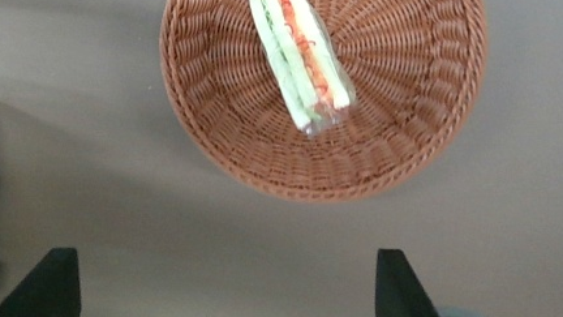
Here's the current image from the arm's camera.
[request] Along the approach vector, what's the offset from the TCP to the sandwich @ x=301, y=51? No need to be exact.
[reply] ~27 centimetres
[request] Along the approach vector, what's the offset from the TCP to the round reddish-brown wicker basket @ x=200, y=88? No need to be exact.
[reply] ~35 centimetres
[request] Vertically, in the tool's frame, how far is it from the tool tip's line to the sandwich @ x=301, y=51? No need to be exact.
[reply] up 4 centimetres
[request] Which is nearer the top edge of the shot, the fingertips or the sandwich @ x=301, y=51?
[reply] the sandwich @ x=301, y=51
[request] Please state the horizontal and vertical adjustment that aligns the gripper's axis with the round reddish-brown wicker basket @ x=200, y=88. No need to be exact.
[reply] left 6 centimetres, up 0 centimetres
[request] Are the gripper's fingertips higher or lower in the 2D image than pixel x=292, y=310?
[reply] higher
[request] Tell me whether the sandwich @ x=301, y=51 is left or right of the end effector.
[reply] right
